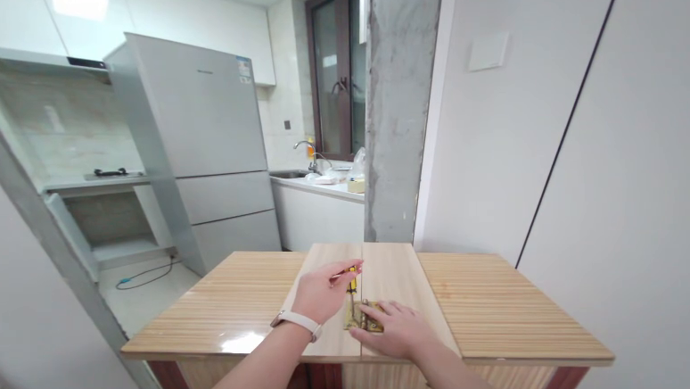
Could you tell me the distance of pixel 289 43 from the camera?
2370 millimetres

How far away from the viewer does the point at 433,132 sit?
0.950m

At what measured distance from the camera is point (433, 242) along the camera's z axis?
102.7 cm

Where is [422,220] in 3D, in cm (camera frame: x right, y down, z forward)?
(30.1, 13.3, 105.7)

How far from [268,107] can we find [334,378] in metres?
2.857

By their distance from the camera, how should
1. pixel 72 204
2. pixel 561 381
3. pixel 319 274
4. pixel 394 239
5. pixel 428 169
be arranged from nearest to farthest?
pixel 319 274
pixel 561 381
pixel 428 169
pixel 394 239
pixel 72 204

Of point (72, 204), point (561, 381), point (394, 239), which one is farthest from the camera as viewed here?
point (72, 204)

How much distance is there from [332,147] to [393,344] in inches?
88.33

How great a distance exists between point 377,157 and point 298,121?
64.04 inches

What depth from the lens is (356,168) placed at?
1715 millimetres

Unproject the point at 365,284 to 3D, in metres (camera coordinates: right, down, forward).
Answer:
(0.052, 0.291, 0.644)

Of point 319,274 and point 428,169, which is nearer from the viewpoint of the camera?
point 319,274

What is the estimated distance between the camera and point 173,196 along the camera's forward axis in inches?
65.81

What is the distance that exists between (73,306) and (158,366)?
214 millimetres

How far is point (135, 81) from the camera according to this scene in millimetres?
1397

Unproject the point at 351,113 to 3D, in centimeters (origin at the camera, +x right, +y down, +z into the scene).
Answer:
(5.6, -74.3, 215.0)

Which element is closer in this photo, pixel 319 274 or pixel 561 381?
pixel 319 274

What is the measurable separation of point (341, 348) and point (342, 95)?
2149 millimetres

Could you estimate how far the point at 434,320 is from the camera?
19.56 inches

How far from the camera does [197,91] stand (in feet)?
4.969

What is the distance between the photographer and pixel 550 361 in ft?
1.353

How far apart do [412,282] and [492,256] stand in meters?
0.396

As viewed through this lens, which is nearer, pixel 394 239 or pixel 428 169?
pixel 428 169
